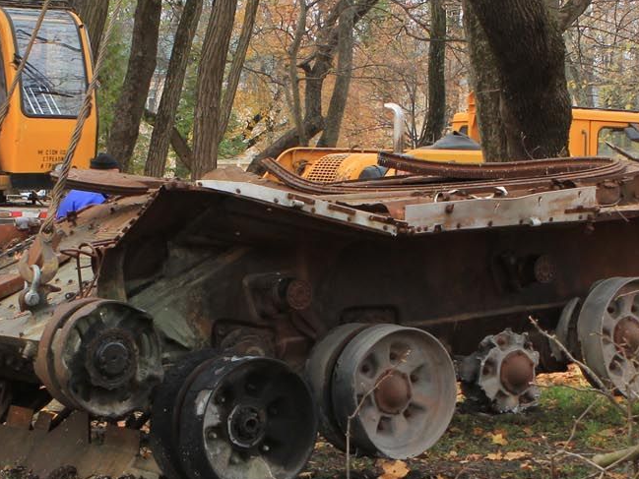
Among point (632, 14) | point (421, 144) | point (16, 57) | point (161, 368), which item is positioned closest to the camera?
point (161, 368)

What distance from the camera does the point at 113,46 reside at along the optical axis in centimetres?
2732

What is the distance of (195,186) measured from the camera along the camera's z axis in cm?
766

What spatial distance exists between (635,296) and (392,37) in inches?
1126

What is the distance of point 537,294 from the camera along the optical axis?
381 inches

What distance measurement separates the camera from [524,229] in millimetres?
9391

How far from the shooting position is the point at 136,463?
26.7 feet

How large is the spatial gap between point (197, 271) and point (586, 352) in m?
2.49

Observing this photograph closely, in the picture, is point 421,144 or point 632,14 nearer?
point 421,144

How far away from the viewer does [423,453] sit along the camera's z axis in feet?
30.4

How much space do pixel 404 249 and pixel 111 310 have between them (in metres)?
1.96

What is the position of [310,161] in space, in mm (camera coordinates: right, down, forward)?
(-90, -773, 16568)

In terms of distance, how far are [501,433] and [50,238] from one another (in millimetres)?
3303

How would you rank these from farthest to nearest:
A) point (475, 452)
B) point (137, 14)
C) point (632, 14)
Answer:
1. point (632, 14)
2. point (137, 14)
3. point (475, 452)

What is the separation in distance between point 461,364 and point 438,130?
53.3 feet

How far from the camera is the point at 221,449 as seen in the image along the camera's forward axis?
308 inches

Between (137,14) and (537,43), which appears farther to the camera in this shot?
(137,14)

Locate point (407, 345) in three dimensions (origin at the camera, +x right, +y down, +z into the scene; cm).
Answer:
(45, 54, 855)

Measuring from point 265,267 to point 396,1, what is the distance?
70.1ft

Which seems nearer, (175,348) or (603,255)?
(175,348)

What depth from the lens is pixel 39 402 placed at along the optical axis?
947 centimetres

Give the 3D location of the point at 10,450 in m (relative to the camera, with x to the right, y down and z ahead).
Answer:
(-1.72, 1.18, 9.20)

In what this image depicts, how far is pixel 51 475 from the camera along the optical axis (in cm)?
863
